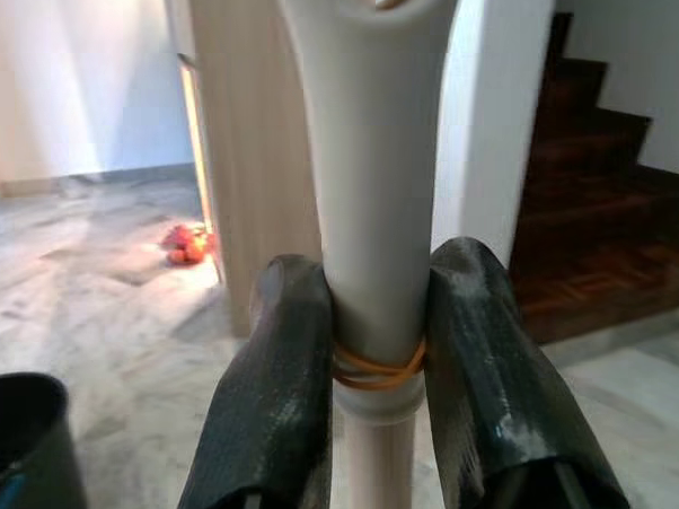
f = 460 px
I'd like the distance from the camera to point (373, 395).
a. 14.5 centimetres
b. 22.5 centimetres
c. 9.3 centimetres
c
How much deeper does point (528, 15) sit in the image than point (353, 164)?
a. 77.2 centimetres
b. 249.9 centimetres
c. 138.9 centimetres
a
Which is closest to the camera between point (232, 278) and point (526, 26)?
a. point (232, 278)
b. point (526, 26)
b
